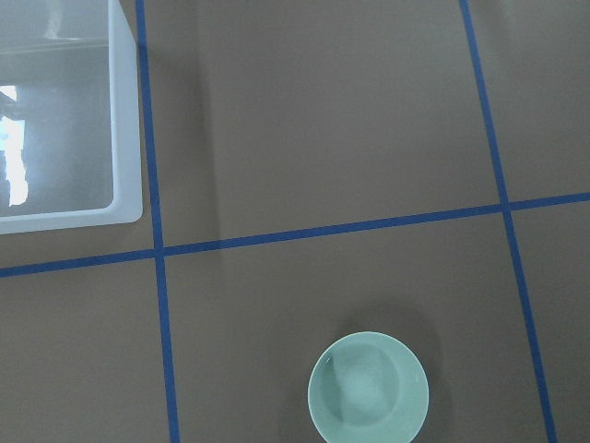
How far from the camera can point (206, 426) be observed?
45.0 cm

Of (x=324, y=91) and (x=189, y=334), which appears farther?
(x=324, y=91)

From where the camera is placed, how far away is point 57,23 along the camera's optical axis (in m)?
0.476

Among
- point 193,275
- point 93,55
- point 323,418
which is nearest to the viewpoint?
point 323,418

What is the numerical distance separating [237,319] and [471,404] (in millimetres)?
271

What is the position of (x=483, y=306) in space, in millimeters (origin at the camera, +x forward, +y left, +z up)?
(481, -211, -93)

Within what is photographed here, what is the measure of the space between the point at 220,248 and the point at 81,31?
0.979 ft

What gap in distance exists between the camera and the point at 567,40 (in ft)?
1.747

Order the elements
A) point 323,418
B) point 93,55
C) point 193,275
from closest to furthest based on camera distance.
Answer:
point 323,418 < point 193,275 < point 93,55

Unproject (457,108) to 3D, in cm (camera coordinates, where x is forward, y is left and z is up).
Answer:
(51.3, -19.4, 13.8)

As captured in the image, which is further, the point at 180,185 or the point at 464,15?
the point at 464,15

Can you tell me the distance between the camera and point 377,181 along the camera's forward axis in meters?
0.496

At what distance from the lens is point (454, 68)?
0.520 meters

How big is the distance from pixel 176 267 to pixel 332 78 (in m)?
0.284

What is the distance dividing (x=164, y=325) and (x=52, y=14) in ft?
1.172

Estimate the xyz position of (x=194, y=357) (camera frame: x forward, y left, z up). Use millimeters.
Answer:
(459, 108, -143)

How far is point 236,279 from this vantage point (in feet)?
1.552

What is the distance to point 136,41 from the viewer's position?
1.670ft

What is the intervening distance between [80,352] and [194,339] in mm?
120

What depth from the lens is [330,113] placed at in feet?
1.658

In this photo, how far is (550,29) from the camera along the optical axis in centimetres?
53.4

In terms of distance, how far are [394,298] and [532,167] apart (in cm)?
22.9

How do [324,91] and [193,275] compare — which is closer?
[193,275]
